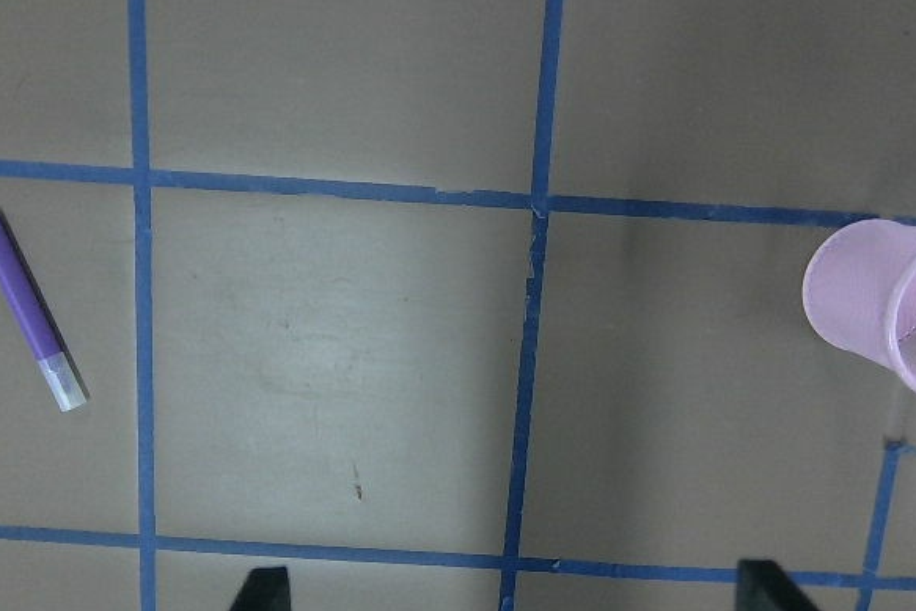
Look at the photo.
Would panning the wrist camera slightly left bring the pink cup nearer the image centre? no
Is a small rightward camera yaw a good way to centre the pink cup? yes
